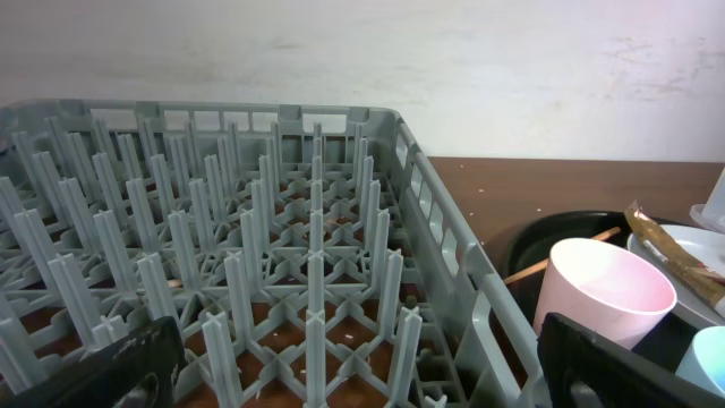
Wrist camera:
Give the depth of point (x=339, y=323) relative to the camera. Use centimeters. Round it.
31
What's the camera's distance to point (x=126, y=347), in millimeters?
75
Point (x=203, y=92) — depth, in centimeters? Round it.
56
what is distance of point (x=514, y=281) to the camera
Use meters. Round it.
0.33
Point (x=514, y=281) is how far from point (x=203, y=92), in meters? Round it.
0.50
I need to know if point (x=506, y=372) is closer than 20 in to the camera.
yes
